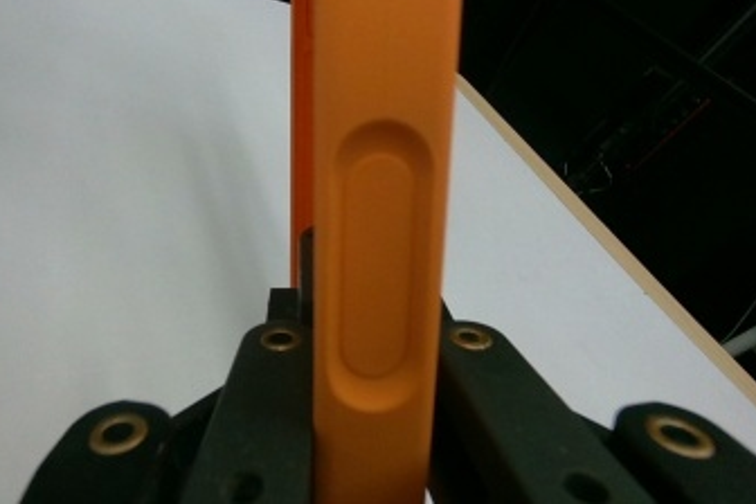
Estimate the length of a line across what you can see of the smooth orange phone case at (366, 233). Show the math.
Actual size ≈ 1.3 cm
Edges: (316, 233), (442, 233)
Size in the image = 442 − 316 = 126 px
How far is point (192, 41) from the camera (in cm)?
38.2
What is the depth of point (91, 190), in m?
0.235
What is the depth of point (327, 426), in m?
0.056
